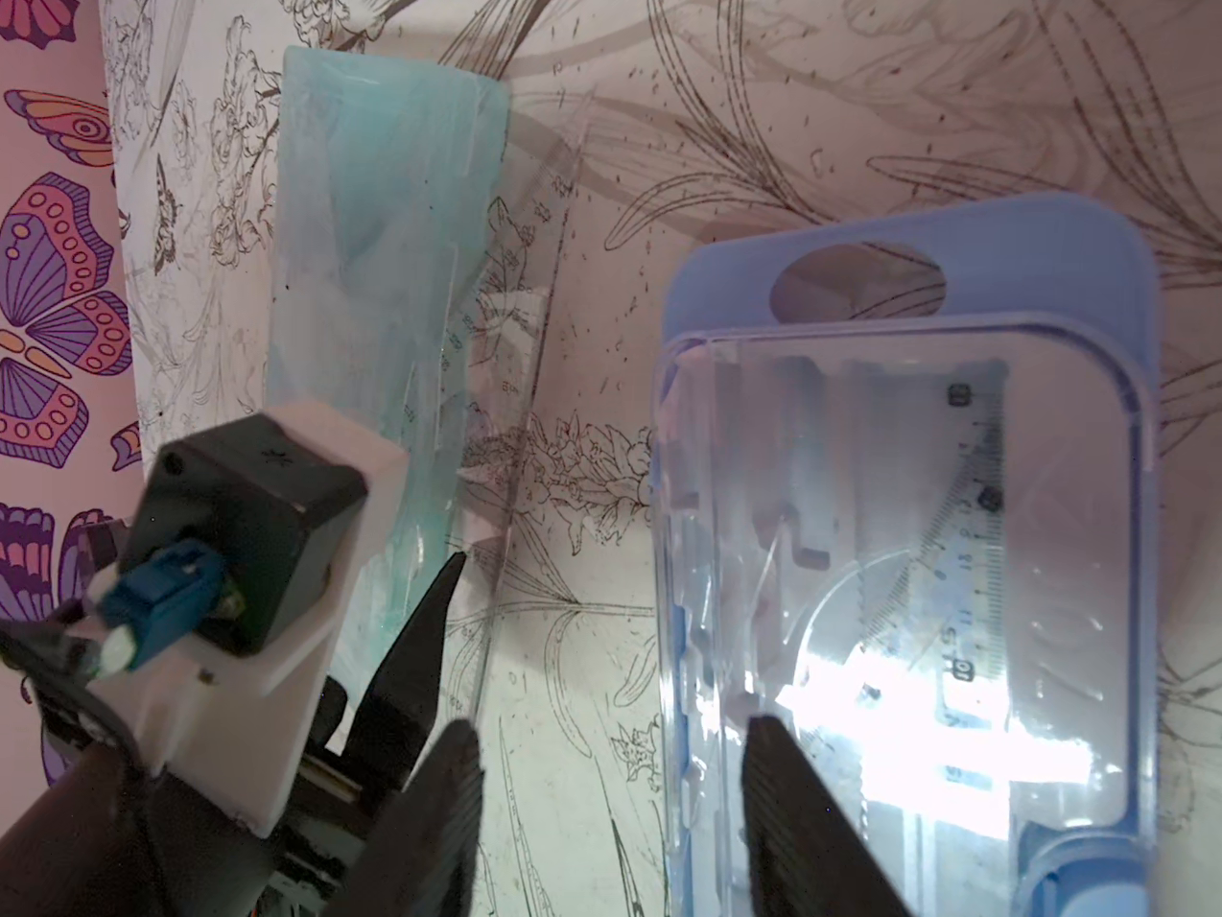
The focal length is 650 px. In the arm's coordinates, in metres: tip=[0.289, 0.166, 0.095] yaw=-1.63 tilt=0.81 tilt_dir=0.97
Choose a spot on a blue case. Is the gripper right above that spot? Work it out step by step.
Blue case: pixel (904, 479)
Spot straight below the gripper: (825, 606)
Gap right in the image ~ 0.016 m
Gap up in the image ~ 0.031 m
Image right, in the arm's axes = (cos(yaw), sin(yaw)) = (cos(-1.63), sin(-1.63)) = (-0.059, -0.998)
Image up, in the arm's axes = (-sin(yaw), cos(yaw)) = (0.998, -0.059)
Move = gap right * image right + gap up * image up = 0.016 * (-0.059, -0.998) + 0.031 * (0.998, -0.059) = (0.030, -0.018) m
Goal = tip + move = (0.289, 0.166) + (0.030, -0.018) = (0.319, 0.148) m
Length of the move = sqrt(0.030**2 + (-0.018)**2) = 0.035 m
Lined up (within 0.02 m)? 0.035 >= 0.02, so no
